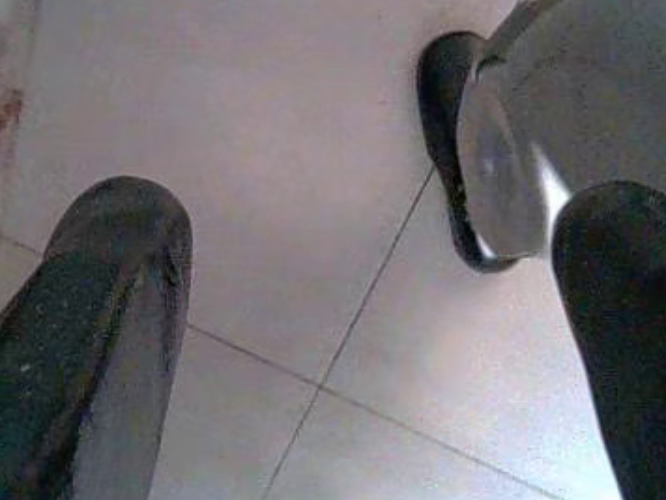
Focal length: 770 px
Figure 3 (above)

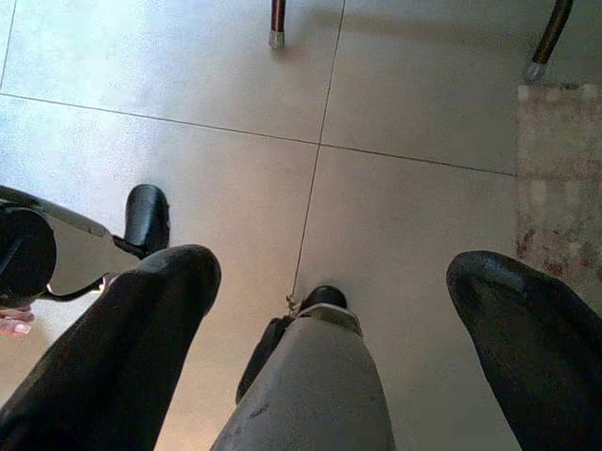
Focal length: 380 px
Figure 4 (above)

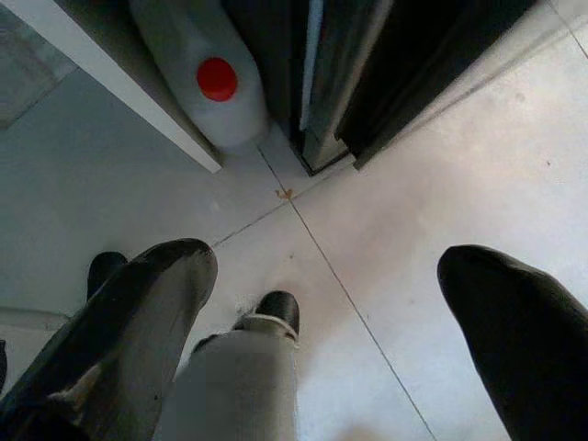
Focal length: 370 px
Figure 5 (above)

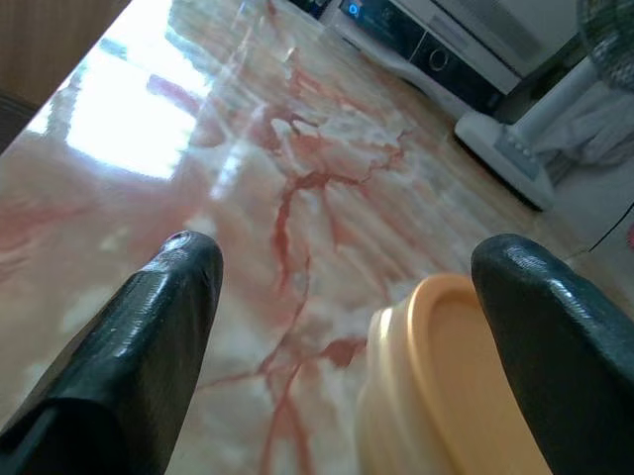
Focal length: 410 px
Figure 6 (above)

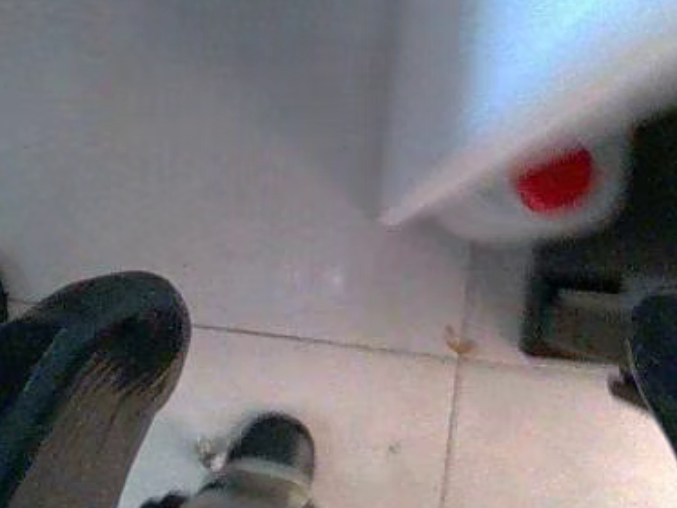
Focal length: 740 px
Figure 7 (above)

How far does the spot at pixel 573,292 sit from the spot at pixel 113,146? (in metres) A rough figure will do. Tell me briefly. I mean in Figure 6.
My estimate is 0.22 metres.
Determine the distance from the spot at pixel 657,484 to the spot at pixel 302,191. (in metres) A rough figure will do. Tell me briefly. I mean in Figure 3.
I'd say 0.56 metres.
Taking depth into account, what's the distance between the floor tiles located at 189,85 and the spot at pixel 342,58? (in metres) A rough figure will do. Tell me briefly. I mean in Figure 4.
They're about 0.26 metres apart.
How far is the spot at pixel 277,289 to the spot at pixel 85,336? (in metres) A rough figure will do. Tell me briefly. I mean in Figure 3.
Around 0.59 metres.
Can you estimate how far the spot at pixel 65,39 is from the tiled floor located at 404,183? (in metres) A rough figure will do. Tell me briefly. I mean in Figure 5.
Roughly 0.53 metres.
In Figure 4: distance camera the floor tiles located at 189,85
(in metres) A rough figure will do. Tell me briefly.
I'd say 0.63 metres.
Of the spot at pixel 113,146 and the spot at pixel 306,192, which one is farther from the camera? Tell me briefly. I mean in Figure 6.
Looks like the spot at pixel 306,192.
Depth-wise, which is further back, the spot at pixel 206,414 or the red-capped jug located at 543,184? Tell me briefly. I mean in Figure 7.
The spot at pixel 206,414 lies farther out.
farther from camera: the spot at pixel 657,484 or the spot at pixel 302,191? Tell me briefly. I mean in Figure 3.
The spot at pixel 302,191 is further away.
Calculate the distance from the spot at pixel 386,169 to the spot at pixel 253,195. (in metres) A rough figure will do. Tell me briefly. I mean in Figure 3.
Roughly 0.11 metres in a straight line.
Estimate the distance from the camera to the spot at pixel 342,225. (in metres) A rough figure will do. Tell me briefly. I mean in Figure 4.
0.61 metres.
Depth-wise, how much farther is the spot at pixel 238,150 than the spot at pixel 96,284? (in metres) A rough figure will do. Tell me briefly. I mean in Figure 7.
Looks like 0.53 metres.
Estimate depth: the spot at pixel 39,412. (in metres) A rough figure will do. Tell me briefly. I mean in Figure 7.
0.07 metres from the camera.
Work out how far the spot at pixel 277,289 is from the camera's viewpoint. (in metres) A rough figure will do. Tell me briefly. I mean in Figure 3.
0.66 metres from the camera.
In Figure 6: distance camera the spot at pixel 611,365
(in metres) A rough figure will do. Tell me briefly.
0.06 metres from the camera.
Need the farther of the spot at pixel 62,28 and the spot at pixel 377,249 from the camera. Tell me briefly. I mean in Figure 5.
The spot at pixel 377,249 is the more distant one.
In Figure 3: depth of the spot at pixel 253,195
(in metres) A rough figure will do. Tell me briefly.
The camera is 0.63 metres from the spot at pixel 253,195.
